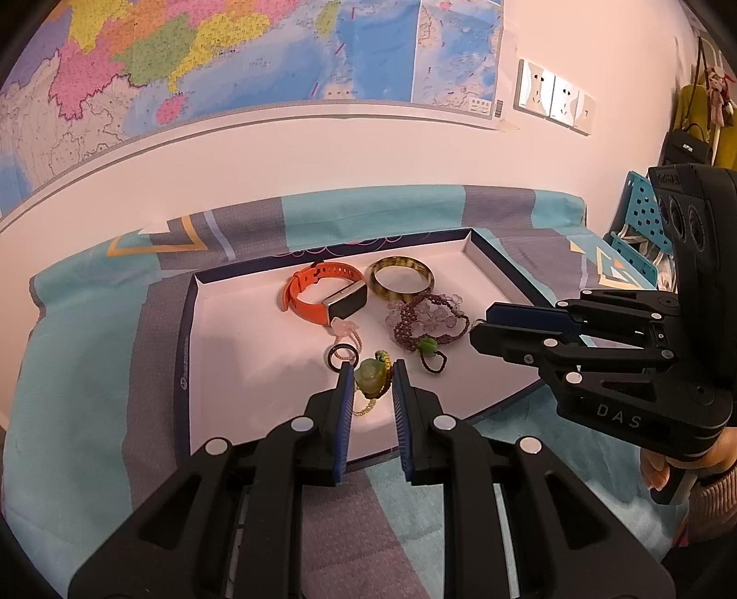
In terms of distance to the camera, between point 381,379 and point 243,183 the larger belongs to point 243,183.
In terms of distance to the camera, between point 322,180 and point 341,499 the larger belongs to point 322,180.
In terms of distance to the camera, between point 307,137 and point 600,207 the larger belongs to point 600,207.
